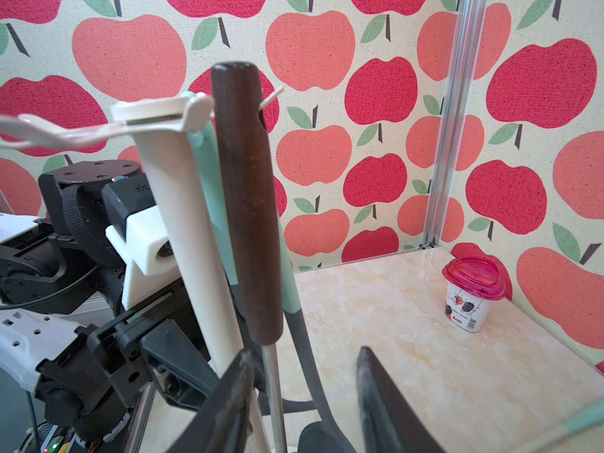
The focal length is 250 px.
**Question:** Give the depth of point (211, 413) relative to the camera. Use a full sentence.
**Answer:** The distance from the camera to point (211, 413) is 6.8 cm.

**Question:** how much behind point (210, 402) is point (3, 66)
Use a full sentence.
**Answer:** The extra depth of point (3, 66) over point (210, 402) is 36.3 cm.

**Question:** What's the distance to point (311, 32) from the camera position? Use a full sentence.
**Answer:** Looking through the camera, point (311, 32) is about 49.9 cm away.

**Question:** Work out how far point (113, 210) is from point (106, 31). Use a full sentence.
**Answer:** A straight line from point (113, 210) to point (106, 31) would be 49.9 cm long.

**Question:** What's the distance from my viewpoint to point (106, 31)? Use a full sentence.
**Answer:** Point (106, 31) is at a depth of 43.7 cm.

